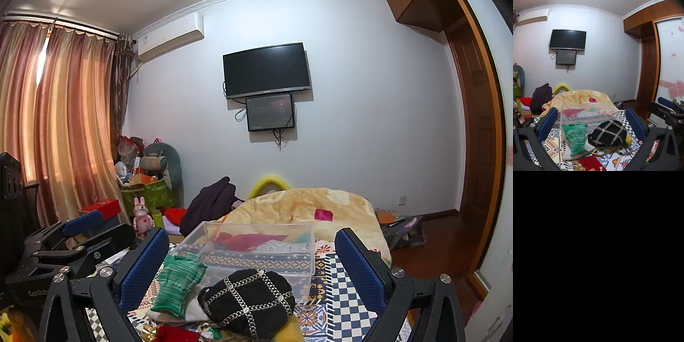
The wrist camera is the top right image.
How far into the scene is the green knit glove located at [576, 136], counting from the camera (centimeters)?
about 19.3 centimeters
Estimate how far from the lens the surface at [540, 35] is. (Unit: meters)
about 1.127 meters
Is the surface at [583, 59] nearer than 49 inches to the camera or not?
no
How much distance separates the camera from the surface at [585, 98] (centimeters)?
about 90.2 centimeters
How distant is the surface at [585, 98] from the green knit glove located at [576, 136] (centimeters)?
about 71.4 centimeters
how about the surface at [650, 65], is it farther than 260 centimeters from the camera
no
